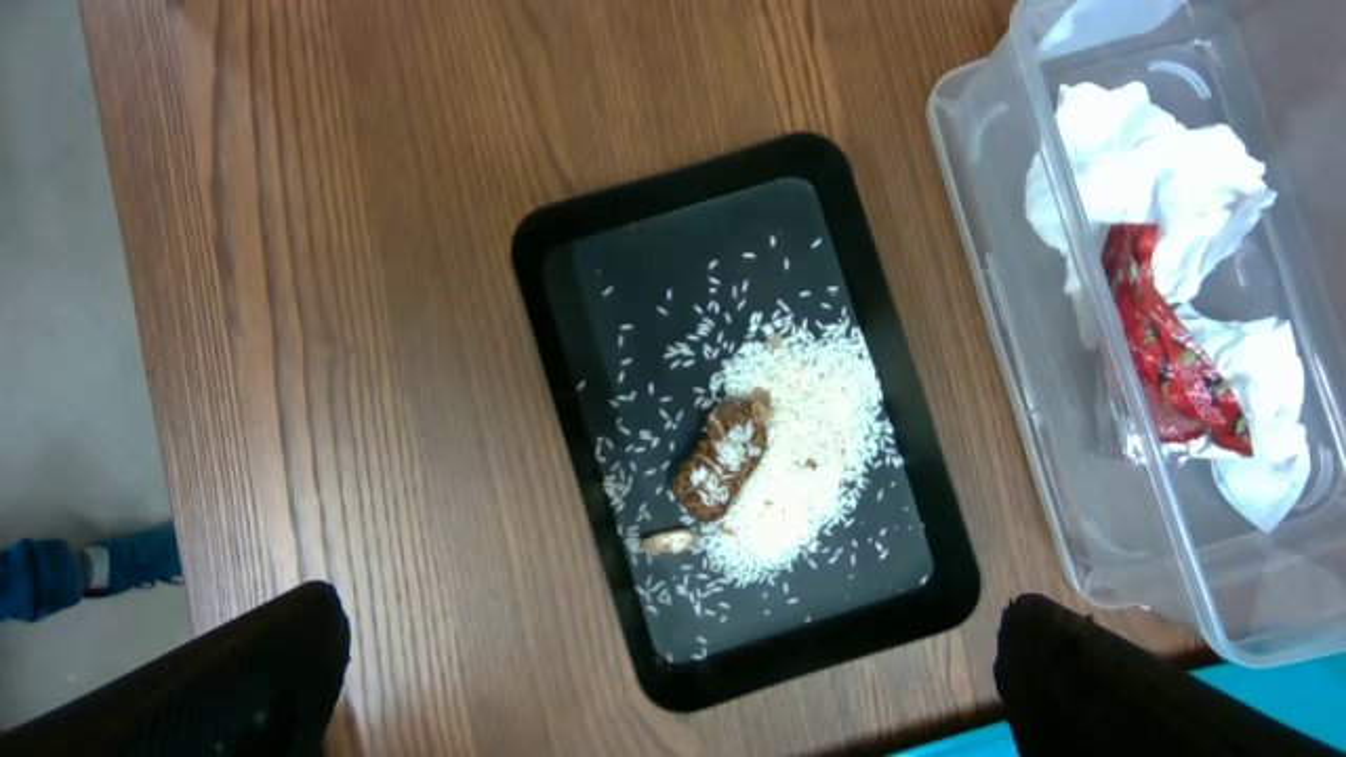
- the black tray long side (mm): 286
